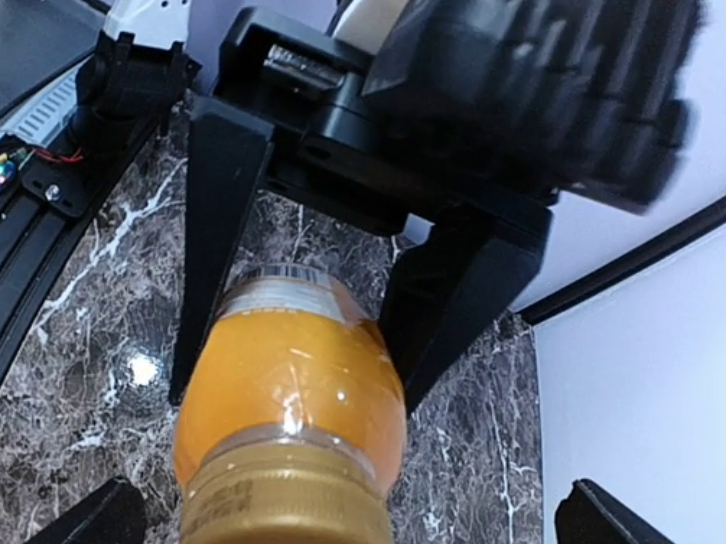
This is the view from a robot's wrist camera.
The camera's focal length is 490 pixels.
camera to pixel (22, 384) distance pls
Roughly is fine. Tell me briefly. In this image, the depth of pixel (22, 384) is roughly 31 centimetres.
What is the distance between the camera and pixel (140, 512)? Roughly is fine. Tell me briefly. Relative to the camera, pixel (140, 512) sits at a depth of 9 centimetres.
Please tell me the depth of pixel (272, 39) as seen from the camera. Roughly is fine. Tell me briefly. Measured from the camera, pixel (272, 39) is 11 centimetres away.
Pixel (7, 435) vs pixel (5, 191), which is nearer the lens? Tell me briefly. In the depth comparison of pixel (7, 435) and pixel (5, 191), the closer one is pixel (7, 435).
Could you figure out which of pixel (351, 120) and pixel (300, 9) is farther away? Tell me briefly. Between pixel (351, 120) and pixel (300, 9), the more distant from the lens is pixel (300, 9).
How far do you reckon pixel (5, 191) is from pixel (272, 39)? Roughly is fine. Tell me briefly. Measured in 3D, the distance from pixel (5, 191) to pixel (272, 39) is 39 centimetres.
